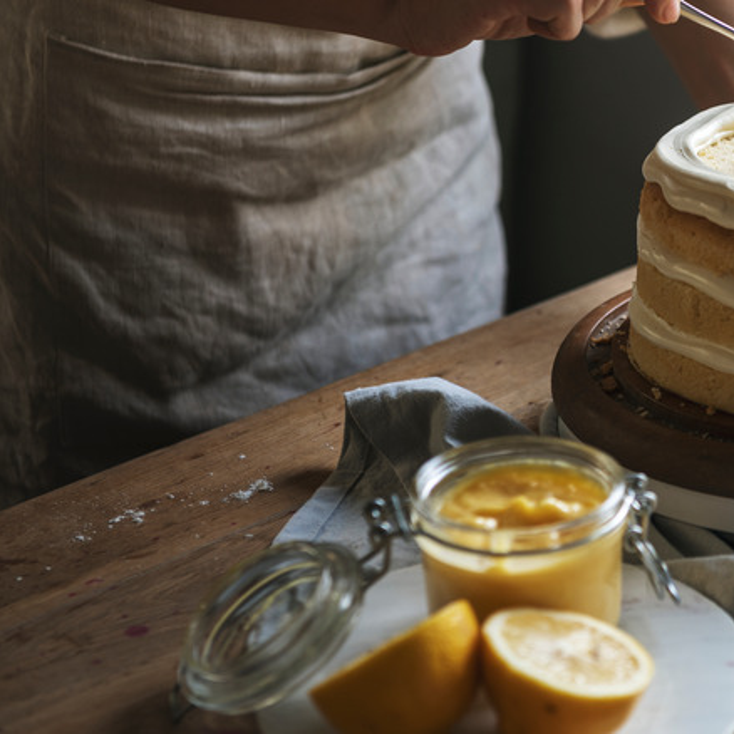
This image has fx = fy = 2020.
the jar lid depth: 79cm
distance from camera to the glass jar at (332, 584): 77cm
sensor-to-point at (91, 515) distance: 93cm
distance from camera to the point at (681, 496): 88cm
